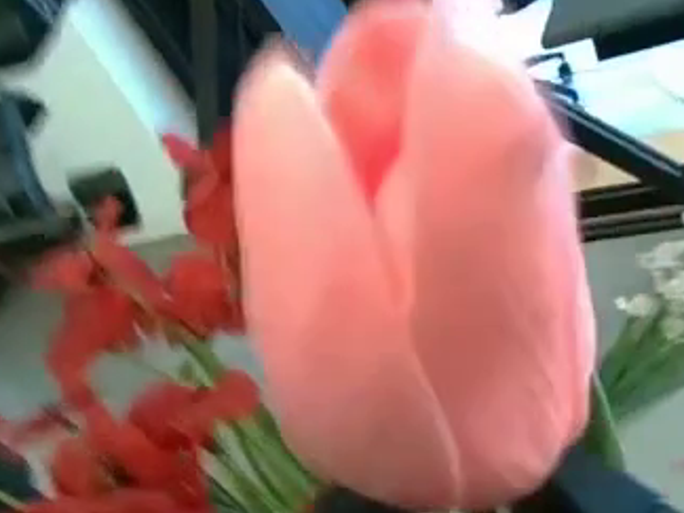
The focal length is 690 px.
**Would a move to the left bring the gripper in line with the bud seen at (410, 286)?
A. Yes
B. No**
A. Yes

